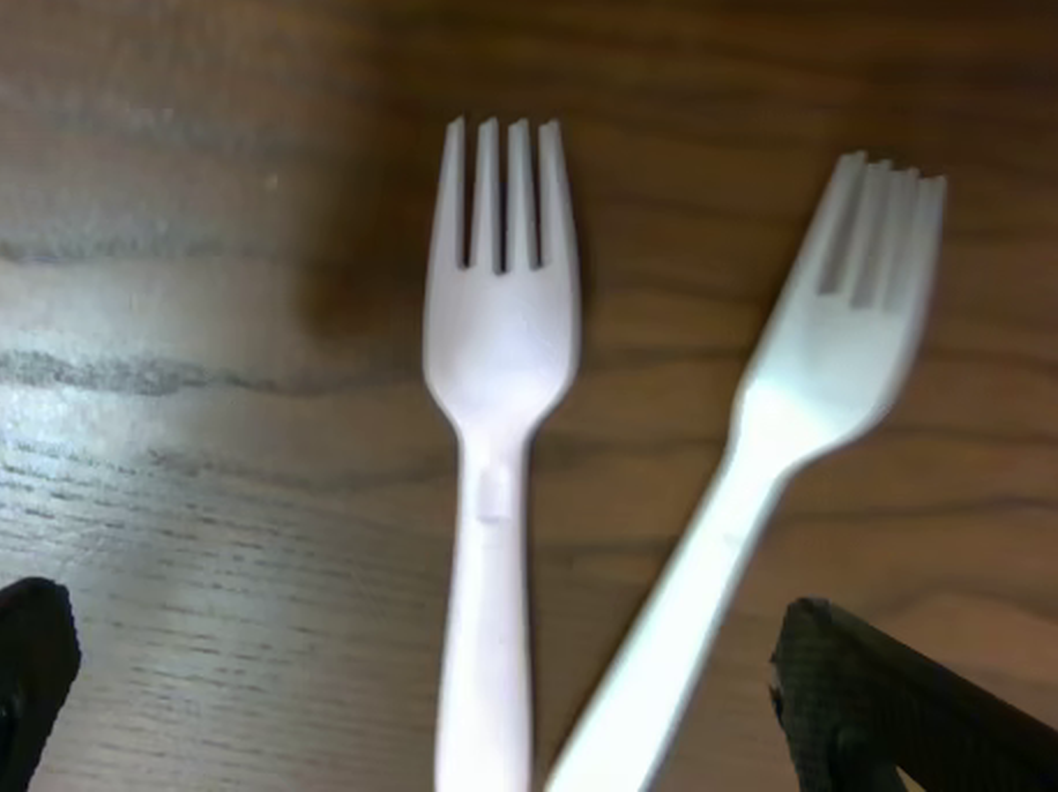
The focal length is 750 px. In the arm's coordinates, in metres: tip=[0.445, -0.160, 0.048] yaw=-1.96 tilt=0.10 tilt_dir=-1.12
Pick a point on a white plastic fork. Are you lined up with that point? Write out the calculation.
White plastic fork: at (832, 356)
Where the gripper would land: (400, 449)
Error right in the image ≈ 0.076 m
Error up in the image ≈ 0.024 m
Image right, in the arm's axes = (cos(yaw), sin(yaw)) = (cos(-1.96), sin(-1.96)) = (-0.379, -0.925)
Image up, in the arm's axes = (-sin(yaw), cos(yaw)) = (0.925, -0.379)
Move = error right * image right + error up * image up = 0.076 * (-0.379, -0.925) + 0.024 * (0.925, -0.379) = (-0.007, -0.079) m
Goal = tip + move = (0.445, -0.160) + (-0.007, -0.079) = (0.438, -0.239) m
Distance to move = sqrt((-0.007)^2 + (-0.079)^2) = 0.079 m
Lined up (within 0.02 m)? 0.079 >= 0.02, so no
